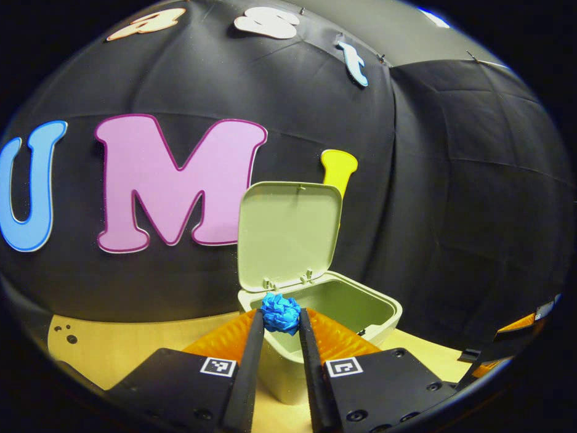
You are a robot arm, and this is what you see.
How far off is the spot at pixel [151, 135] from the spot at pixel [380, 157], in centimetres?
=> approx. 78.4 cm
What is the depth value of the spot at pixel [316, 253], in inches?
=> approx. 13.5 in
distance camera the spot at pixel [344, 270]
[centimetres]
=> approx. 71.6 cm
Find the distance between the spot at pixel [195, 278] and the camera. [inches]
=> approx. 15.5 in
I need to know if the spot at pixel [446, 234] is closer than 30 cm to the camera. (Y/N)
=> N
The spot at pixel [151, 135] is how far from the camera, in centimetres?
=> approx. 26.5 cm
